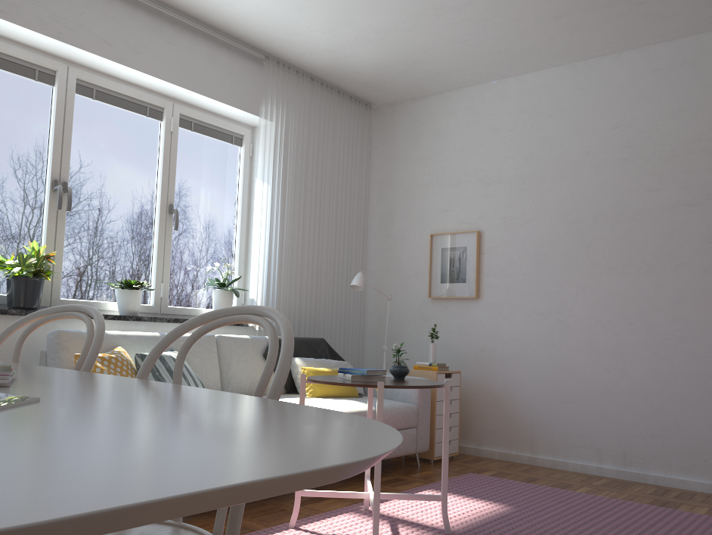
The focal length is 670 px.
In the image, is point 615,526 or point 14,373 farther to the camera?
point 615,526

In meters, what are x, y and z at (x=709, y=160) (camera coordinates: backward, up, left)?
(-4.30, 0.67, -2.24)

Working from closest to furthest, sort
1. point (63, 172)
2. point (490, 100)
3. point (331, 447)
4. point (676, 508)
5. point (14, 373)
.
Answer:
point (331, 447)
point (14, 373)
point (676, 508)
point (63, 172)
point (490, 100)

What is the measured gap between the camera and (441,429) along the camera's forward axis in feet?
15.5

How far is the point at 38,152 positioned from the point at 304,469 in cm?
397

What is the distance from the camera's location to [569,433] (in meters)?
4.65

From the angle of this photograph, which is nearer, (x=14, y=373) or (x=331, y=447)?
(x=331, y=447)

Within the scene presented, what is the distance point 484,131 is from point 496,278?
1.18 m

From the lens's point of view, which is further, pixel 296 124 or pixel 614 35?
pixel 296 124

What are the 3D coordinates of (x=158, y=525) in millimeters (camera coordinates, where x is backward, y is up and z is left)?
(-1200, -467, 358)

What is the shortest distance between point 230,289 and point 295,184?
3.26 ft

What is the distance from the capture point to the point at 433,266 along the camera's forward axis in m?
5.43

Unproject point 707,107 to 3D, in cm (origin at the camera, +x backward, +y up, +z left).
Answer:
(-434, 102, -225)

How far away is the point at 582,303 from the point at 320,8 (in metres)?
2.64

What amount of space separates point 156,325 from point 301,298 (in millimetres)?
1289

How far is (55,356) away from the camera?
3.36 m

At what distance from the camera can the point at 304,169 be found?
17.1ft

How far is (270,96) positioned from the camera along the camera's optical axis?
194 inches

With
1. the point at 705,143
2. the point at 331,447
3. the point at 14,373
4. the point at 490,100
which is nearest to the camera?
the point at 331,447

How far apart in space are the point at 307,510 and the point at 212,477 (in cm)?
305

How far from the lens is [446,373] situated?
501 centimetres

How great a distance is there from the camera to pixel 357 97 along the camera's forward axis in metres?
5.79

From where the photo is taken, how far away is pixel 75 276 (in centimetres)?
405
